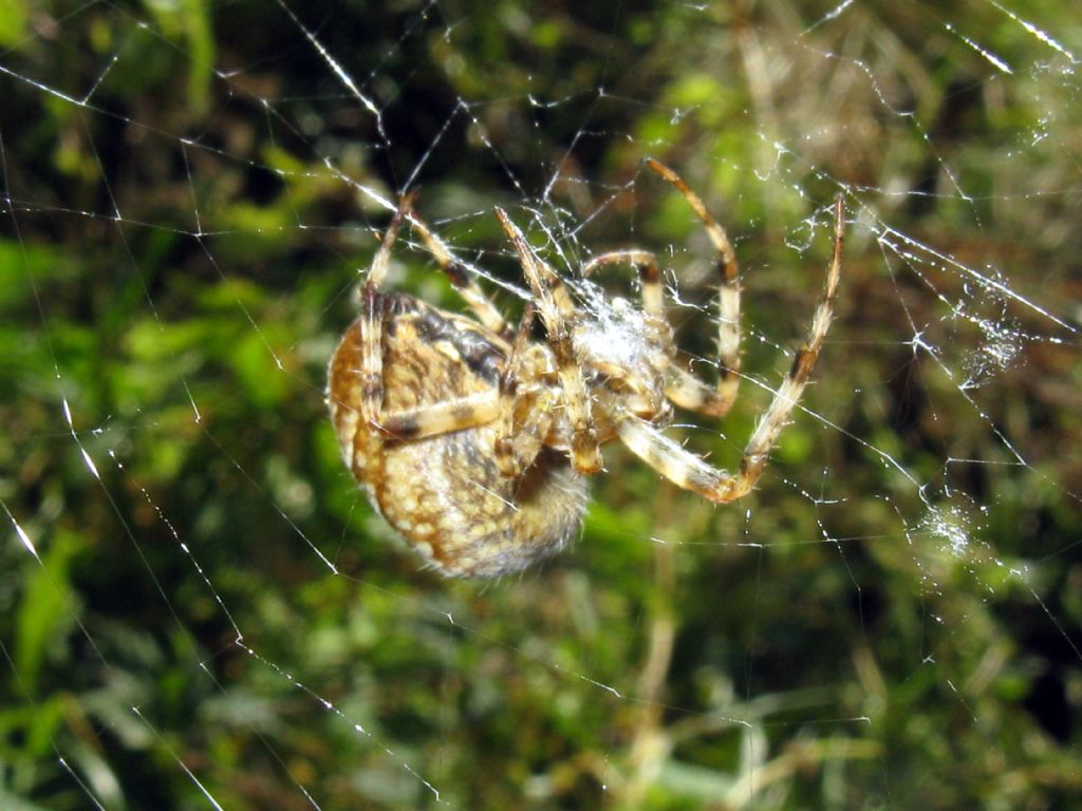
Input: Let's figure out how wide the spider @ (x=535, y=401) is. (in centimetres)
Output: around 1.8 centimetres
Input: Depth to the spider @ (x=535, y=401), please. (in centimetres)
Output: around 8.3 centimetres
